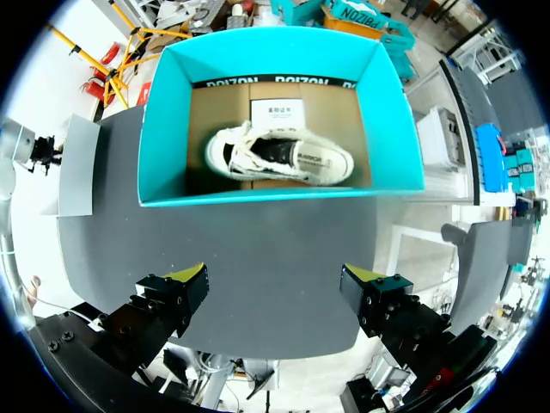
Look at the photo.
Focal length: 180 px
Question: What's the distance to the small white card at column 277, row 110 from the camera position? [centimeters]
Answer: approx. 34.2 cm

Question: How far into the scene is the point at column 296, row 168, counting from the camera? [centimeters]
Answer: approx. 25.4 cm

Question: checking depth order, the point at column 306, row 162 or the point at column 367, row 230 nearer the camera?
Answer: the point at column 306, row 162

Question: Is it more than 80 cm from the camera to the point at column 362, row 131? (Y/N)
Answer: N

Question: By what amount is the point at column 238, row 346 deeper than the point at column 277, row 52? [centimeters]
Answer: approx. 10.5 cm

Question: Distance of the point at column 305, row 295 from the lens? [centimeters]
Answer: approx. 35.4 cm

Question: If I drew a straight line from the point at column 306, row 162 to the small white card at column 277, row 110, how long would it be? [centimeters]
Answer: approx. 13.7 cm

